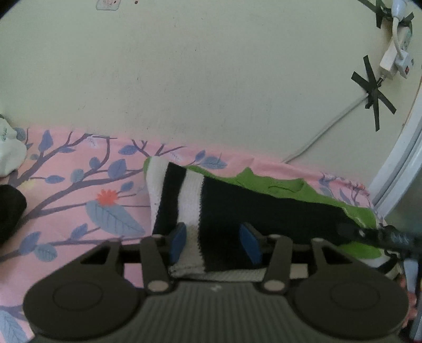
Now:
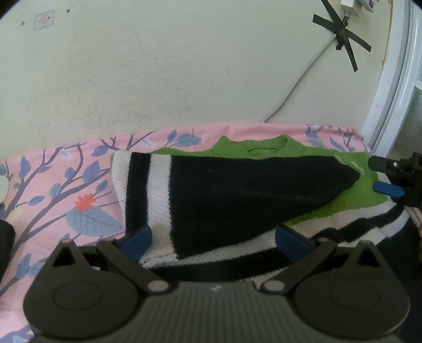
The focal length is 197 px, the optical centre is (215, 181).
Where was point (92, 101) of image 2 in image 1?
[134, 100]
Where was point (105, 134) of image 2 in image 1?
[137, 135]
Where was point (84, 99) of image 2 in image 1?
[127, 95]
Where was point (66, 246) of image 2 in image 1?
[108, 246]
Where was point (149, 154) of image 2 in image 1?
[185, 169]
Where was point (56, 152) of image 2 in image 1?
[83, 137]
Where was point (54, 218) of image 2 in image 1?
[72, 204]
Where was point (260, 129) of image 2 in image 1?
[281, 168]
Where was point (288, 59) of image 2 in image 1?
[322, 109]
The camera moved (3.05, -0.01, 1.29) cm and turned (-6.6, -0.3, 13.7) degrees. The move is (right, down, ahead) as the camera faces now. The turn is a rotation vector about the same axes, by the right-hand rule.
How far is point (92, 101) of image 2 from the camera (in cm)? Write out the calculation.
Same point in image 1: (134, 100)
Lens distortion: too large to triangulate
Depth ≈ 21.3 cm
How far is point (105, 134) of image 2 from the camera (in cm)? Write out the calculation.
Same point in image 1: (137, 135)
Lens distortion: too large to triangulate
Depth ≈ 25.2 cm
